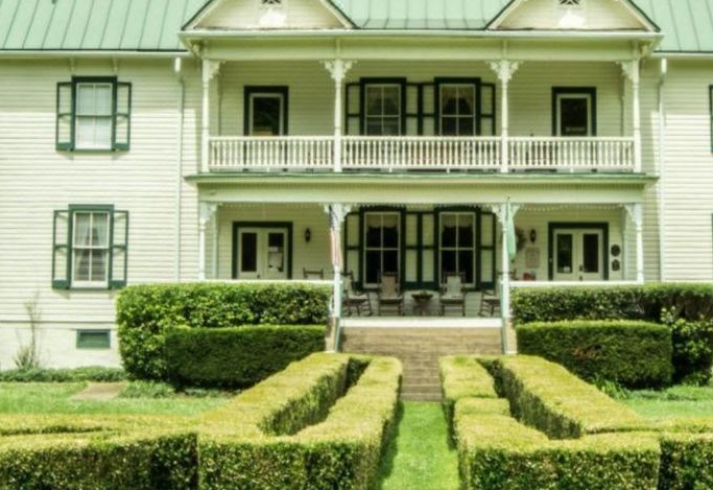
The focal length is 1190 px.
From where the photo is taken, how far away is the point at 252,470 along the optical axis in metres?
10.7

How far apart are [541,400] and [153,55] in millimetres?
15949

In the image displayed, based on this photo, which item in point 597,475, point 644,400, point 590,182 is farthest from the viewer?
point 590,182

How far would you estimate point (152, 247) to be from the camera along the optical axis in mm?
27525

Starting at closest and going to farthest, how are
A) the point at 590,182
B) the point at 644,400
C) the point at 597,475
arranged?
the point at 597,475 < the point at 644,400 < the point at 590,182

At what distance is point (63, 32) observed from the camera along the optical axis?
27802mm

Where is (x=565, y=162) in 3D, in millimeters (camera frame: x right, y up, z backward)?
(4697, 1855, -26671)

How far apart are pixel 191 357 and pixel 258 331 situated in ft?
4.57

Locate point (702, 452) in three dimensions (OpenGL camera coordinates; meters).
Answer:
(3.25, -1.95, -11.19)

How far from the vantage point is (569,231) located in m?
28.4

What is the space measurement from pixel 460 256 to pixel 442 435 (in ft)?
38.0

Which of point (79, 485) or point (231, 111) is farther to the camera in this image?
point (231, 111)

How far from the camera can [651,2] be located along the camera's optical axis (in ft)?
94.5

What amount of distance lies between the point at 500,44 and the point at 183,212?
8.23m

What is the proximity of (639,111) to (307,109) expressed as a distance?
25.7 ft

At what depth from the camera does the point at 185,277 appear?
27.5 m

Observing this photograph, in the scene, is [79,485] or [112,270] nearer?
[79,485]

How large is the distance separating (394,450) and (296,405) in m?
2.08

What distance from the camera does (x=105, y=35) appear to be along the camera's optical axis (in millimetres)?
27746

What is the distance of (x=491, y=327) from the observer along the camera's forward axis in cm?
2517

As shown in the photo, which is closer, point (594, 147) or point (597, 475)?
point (597, 475)

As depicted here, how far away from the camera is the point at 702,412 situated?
1960cm

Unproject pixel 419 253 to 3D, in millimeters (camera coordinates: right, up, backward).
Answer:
(1505, -200, -28559)
